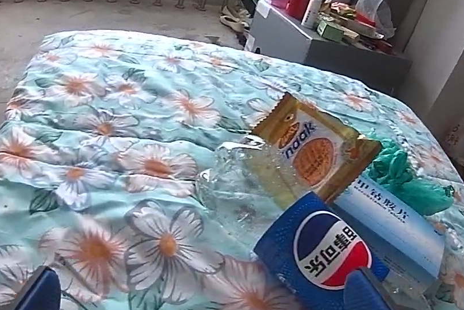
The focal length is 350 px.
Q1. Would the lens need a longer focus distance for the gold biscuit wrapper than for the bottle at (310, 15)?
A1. no

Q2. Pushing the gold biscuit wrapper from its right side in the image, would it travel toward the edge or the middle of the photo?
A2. the middle

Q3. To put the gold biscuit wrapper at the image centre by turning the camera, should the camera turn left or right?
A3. right

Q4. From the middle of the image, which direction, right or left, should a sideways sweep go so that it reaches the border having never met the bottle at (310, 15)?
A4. left

